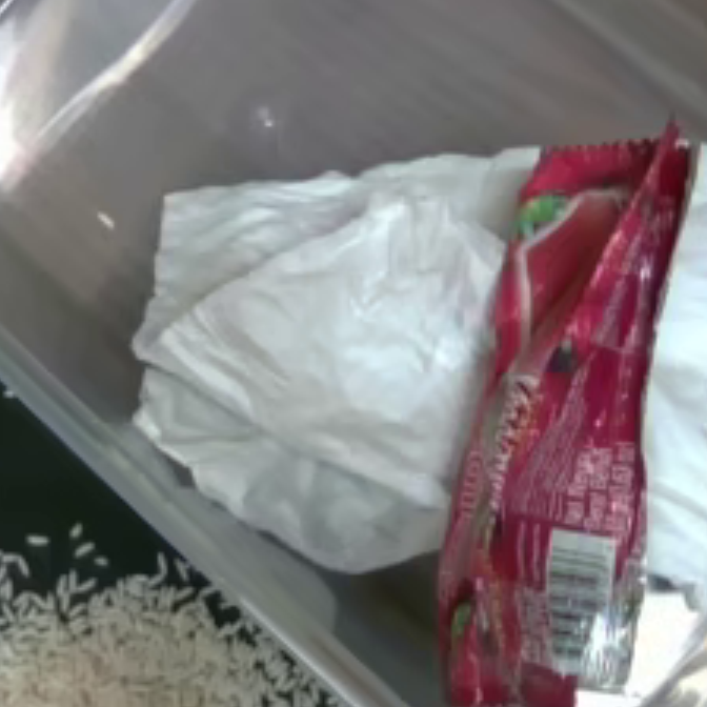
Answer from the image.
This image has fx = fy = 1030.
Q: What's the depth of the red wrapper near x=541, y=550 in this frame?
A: It's roughly 24.0 centimetres from the lens.
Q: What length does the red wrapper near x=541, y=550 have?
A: Looks like 12.6 centimetres.
